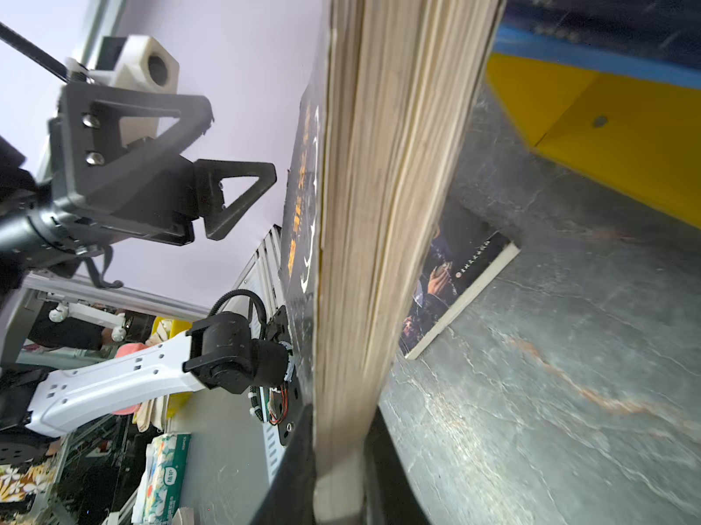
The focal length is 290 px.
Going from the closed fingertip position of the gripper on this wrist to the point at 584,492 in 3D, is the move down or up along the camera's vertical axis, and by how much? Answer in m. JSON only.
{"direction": "down", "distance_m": 0.092}

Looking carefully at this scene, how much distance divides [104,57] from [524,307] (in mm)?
379

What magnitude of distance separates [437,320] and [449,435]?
94 mm

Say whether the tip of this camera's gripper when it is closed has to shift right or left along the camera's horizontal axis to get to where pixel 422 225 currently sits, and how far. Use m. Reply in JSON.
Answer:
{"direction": "right", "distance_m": 0.021}

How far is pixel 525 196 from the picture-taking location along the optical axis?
0.289m

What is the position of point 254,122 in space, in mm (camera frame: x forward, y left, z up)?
(527, 177, 241)

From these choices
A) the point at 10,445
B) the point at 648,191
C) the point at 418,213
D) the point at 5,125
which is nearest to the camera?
the point at 418,213

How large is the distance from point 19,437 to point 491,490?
0.498 m

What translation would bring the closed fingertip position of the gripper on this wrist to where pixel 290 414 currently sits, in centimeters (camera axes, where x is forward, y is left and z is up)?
(32.7, 8.0, -15.5)

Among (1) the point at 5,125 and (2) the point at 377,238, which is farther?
(1) the point at 5,125

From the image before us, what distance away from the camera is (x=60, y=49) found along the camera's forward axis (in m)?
0.376

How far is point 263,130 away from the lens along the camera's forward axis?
54.1 centimetres

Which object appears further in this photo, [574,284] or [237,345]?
[237,345]

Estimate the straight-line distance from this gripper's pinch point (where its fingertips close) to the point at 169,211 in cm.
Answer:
19.4

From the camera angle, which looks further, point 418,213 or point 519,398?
point 519,398

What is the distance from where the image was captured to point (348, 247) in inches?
2.47

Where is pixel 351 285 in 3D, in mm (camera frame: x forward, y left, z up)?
(66, 0, -5)

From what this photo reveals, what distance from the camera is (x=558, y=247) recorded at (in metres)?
0.256

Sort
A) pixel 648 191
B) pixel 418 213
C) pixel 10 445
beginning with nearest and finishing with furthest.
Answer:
pixel 418 213 < pixel 648 191 < pixel 10 445

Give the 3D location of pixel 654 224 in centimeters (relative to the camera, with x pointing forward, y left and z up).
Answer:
(21.7, -21.3, 2.5)

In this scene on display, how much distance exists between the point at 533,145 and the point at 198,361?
16.97 inches

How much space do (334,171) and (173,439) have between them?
2.550ft

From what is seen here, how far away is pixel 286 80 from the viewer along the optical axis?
0.502 metres

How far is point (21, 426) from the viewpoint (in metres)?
0.329

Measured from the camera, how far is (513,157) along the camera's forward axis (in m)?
0.309

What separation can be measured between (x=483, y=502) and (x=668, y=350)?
0.530 feet

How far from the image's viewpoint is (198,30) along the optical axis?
420mm
